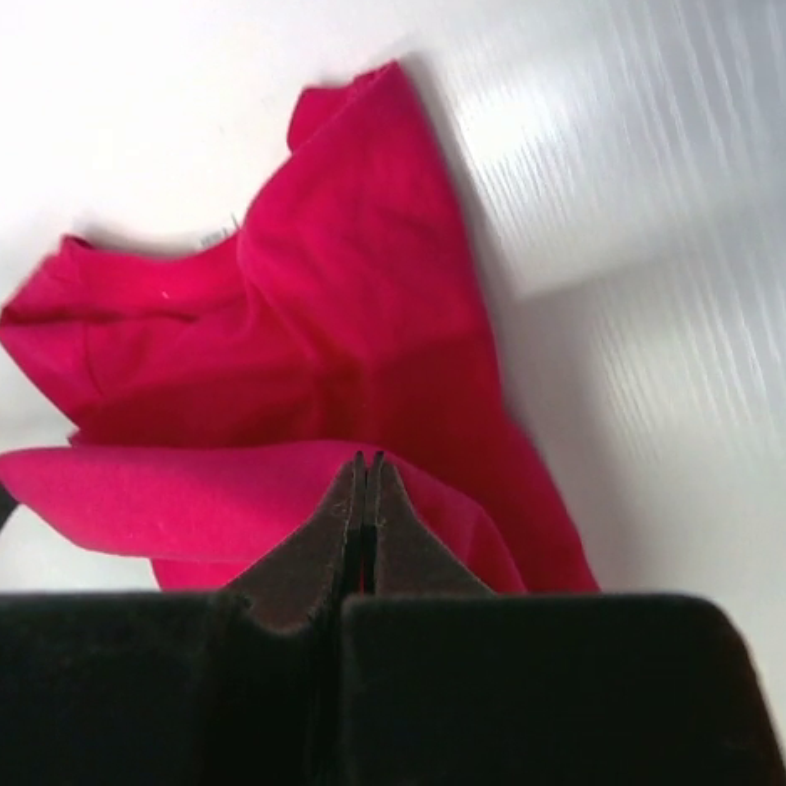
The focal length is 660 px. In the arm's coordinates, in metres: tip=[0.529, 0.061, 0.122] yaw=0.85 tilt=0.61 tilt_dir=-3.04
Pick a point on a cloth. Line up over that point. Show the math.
Cloth: at (324, 332)
Going straight down, the gripper lands at: (512, 326)
Offset right in the picture ~ -0.071 m
Offset up in the picture ~ -0.010 m
Picture right, in the arm's axes = (cos(yaw), sin(yaw)) = (cos(0.85), sin(0.85)) = (0.660, 0.751)
Picture up, in the arm's axes = (-sin(yaw), cos(yaw)) = (-0.751, 0.660)
Move = offset right * picture right + offset up * picture up = -0.071 * (0.660, 0.751) + (-0.010) * (-0.751, 0.660) = (-0.039, -0.060) m
New position = tip + move = (0.529, 0.061) + (-0.039, -0.060) = (0.490, 0.001) m
Distance to move = sqrt((-0.039)**2 + (-0.060)**2) = 0.072 m
Lined up before moving (within 0.02 m)? 0.072 >= 0.02, so no
